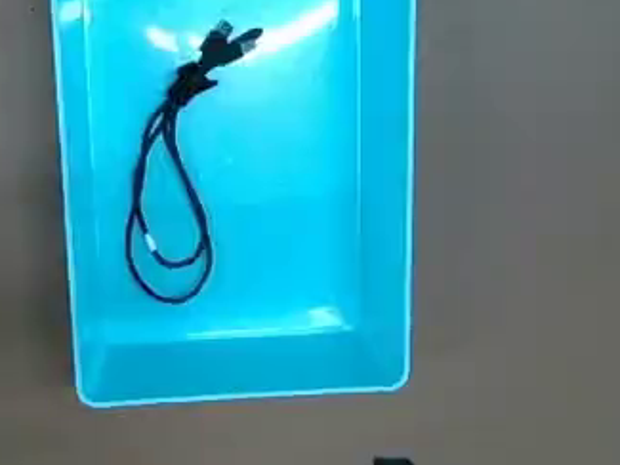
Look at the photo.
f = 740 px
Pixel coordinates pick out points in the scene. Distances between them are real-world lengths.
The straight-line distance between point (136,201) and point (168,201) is 1.0 inches.
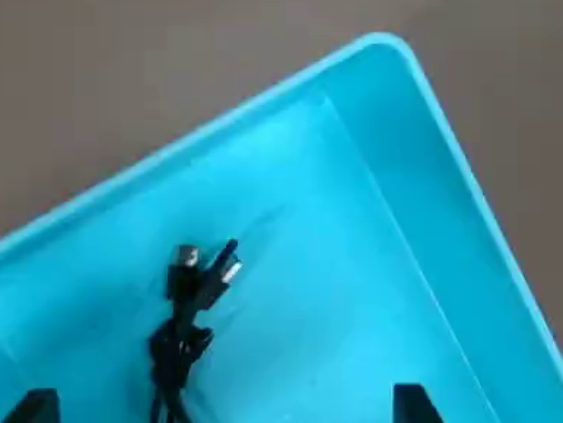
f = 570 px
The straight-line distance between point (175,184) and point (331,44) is 4.4 inches.
